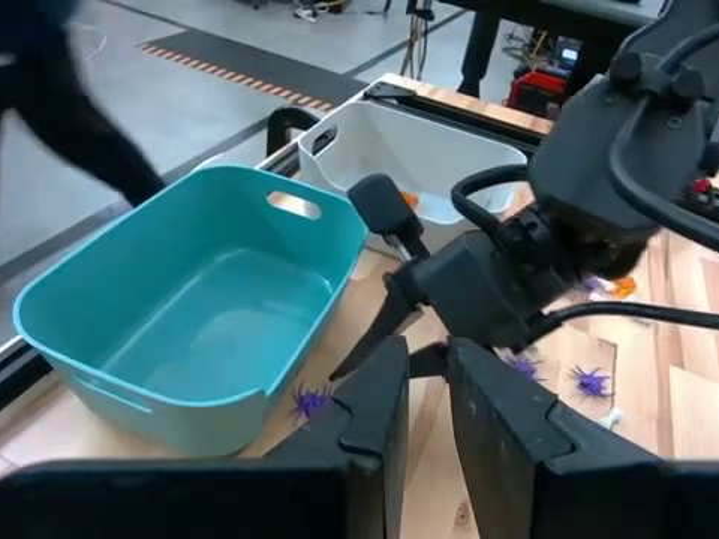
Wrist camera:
**Question:** closer one? pixel <258, 403> / pixel <565, 409>
Tell me briefly.
**Answer:** Between pixel <258, 403> and pixel <565, 409>, the one that comes first in depth is pixel <565, 409>.

**Question:** closer one? pixel <545, 382> / pixel <418, 301>
Tell me briefly.
**Answer:** Between pixel <545, 382> and pixel <418, 301>, the one that comes first in depth is pixel <418, 301>.

**Question:** closer one? pixel <333, 77> / pixel <352, 36>
Tell me briefly.
**Answer:** Between pixel <333, 77> and pixel <352, 36>, the one that comes first in depth is pixel <333, 77>.

